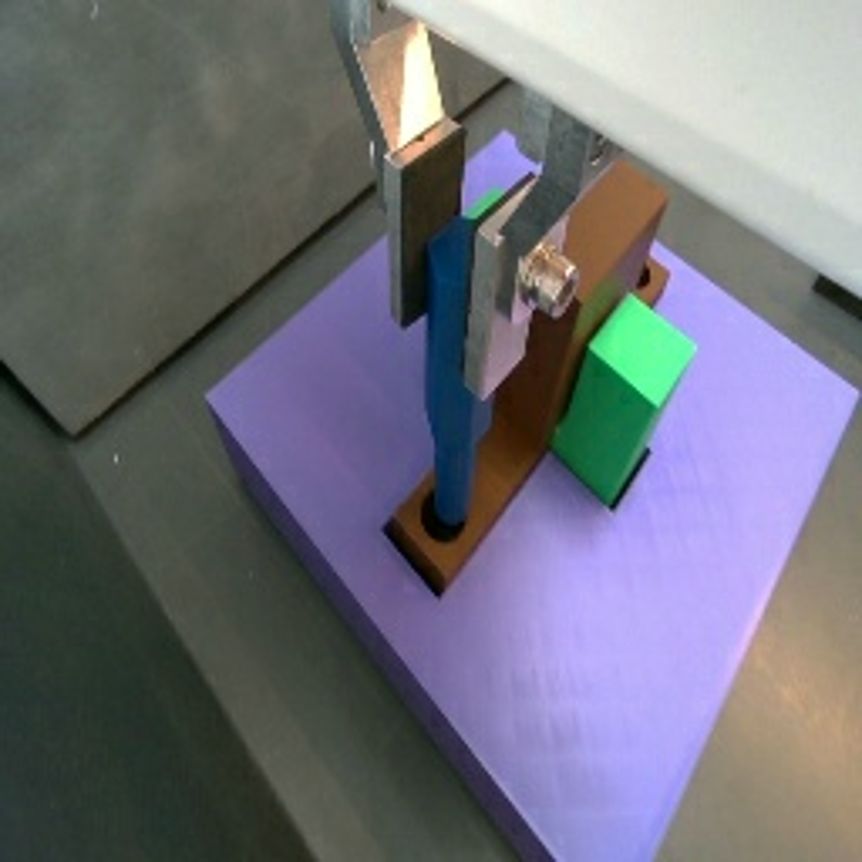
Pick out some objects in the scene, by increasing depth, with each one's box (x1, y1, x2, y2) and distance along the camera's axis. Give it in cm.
- brown plastic bracket: [387, 162, 667, 596]; 18.7 cm
- green block: [552, 296, 697, 505]; 19.2 cm
- purple base block: [209, 242, 855, 862]; 20.0 cm

